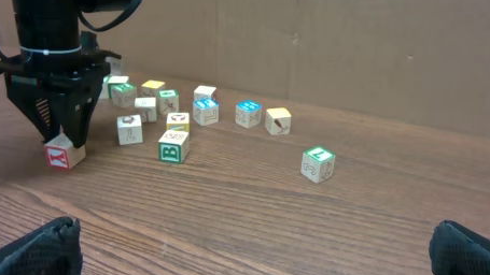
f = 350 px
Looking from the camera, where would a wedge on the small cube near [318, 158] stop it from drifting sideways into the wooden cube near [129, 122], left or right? left
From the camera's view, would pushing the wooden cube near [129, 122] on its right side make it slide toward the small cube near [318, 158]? no
